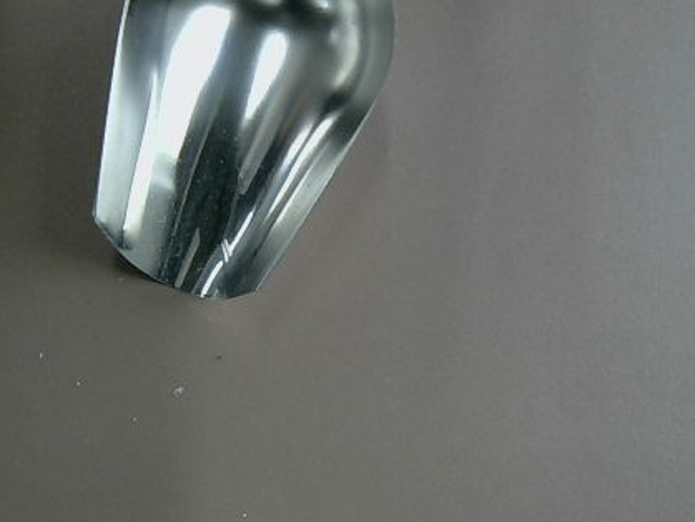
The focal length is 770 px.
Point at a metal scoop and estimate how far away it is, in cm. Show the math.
Position in the image: (245, 103)
Edge pixels: (109, 95), (361, 127)
Span in pixels = √((361 − 109)² + (127 − 95)²) = 254 px
Actual span ≈ 9.2 cm
Depth = focal length × actual span ÷ span in pixels = 770 × 9.2 ÷ 254 = 27.9 cm
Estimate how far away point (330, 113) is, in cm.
28.2
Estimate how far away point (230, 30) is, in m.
0.286
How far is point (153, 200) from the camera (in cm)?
29.0
